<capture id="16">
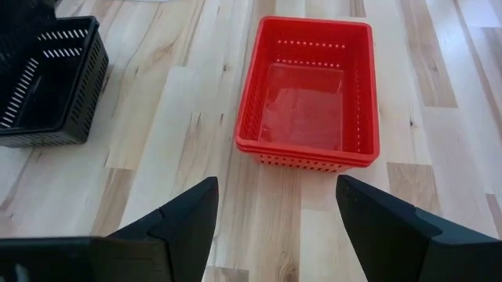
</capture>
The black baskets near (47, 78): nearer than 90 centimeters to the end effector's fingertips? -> Yep
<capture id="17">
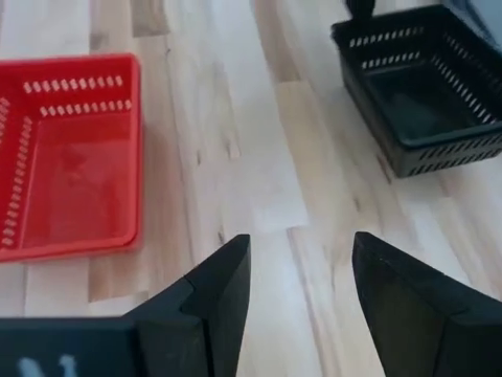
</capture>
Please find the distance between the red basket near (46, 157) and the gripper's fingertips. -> Close to 26.8 centimeters.
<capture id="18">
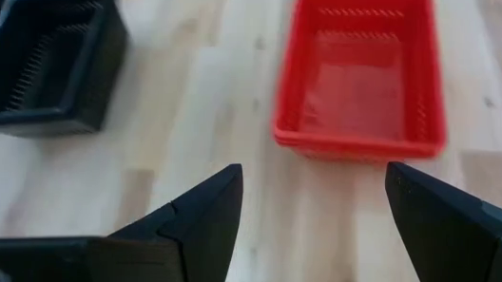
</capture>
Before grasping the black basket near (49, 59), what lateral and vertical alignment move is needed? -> Correction is 27.8 centimeters left and 0.6 centimeters up.
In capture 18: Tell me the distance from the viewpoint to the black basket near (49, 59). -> Looks like 34.6 centimeters.
